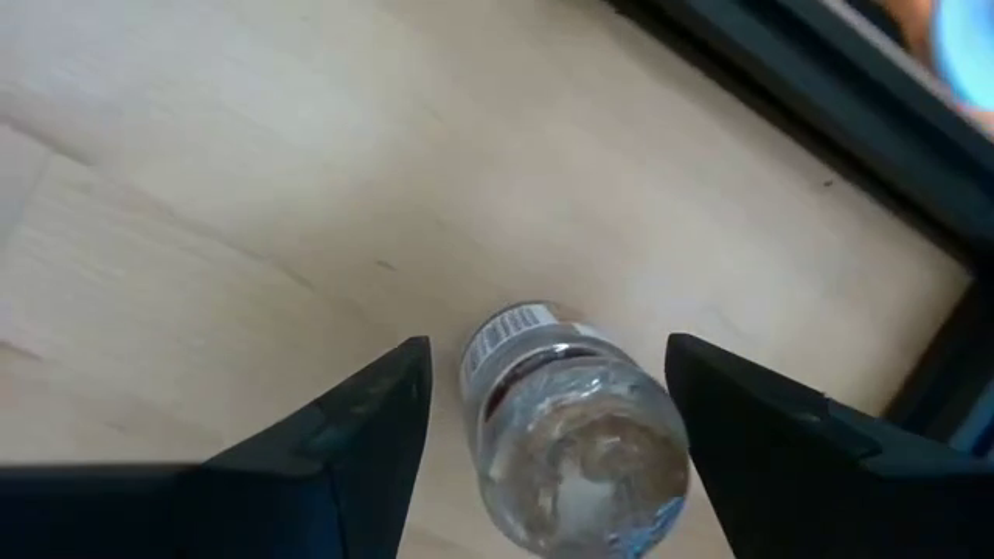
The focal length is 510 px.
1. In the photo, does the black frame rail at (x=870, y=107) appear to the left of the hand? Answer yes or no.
No
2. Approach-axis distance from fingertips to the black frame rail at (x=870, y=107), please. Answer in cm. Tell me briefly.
Around 4.2 centimeters forward.
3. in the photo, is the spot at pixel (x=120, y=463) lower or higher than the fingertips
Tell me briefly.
The spot at pixel (x=120, y=463) is lower in the photo.
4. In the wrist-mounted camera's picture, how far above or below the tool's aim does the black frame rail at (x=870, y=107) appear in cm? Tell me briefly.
Jog 5.1 centimeters up.
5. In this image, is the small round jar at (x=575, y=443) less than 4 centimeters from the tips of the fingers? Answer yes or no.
Yes
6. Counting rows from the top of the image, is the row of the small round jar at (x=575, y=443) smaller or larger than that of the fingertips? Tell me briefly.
The row number is larger for the small round jar at (x=575, y=443).
